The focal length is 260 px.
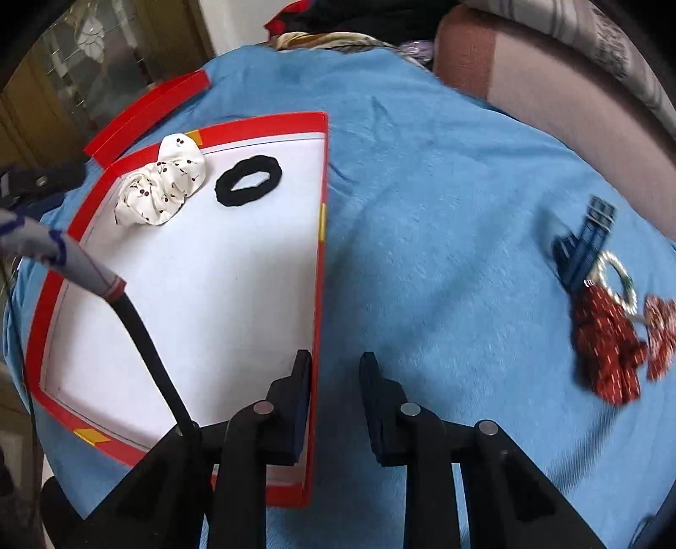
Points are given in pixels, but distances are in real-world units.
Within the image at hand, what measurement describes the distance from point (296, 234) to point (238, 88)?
0.34 meters

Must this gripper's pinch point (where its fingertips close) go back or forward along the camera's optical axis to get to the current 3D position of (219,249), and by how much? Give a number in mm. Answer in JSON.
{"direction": "forward", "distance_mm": 21}

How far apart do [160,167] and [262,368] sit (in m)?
0.17

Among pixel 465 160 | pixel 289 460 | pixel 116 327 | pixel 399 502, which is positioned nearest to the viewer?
pixel 289 460

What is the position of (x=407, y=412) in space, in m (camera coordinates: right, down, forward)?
(0.023, 0.038, 0.073)

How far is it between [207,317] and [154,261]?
0.232ft

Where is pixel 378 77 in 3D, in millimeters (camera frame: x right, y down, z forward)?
(61, -296, 262)

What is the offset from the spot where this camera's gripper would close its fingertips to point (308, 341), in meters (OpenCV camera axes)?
(-0.013, -0.012, -0.004)

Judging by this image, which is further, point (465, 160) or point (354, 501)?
point (465, 160)

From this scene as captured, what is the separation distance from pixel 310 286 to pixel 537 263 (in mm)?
154

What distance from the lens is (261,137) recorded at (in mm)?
197

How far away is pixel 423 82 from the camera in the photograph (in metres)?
0.27

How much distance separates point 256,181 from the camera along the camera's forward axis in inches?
6.85

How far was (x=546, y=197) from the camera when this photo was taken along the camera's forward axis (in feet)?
0.55

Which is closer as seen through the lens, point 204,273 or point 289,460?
point 289,460

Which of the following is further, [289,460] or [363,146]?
[363,146]

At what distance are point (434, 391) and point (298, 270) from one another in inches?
3.76

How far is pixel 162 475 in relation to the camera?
4.7cm

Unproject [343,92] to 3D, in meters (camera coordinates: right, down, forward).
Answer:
(0.012, -0.242, 0.247)

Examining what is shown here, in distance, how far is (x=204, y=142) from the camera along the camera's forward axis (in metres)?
0.19

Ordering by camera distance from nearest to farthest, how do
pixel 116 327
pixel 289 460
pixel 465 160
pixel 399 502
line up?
1. pixel 289 460
2. pixel 399 502
3. pixel 116 327
4. pixel 465 160

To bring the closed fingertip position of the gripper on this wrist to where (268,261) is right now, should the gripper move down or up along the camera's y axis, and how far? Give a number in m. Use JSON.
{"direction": "up", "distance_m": 0.054}

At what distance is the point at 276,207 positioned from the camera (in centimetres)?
16.0

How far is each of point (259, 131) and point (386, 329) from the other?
196 mm

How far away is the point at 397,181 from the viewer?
0.580 feet

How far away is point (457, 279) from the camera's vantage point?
0.14 m

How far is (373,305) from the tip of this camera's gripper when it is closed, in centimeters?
3.7
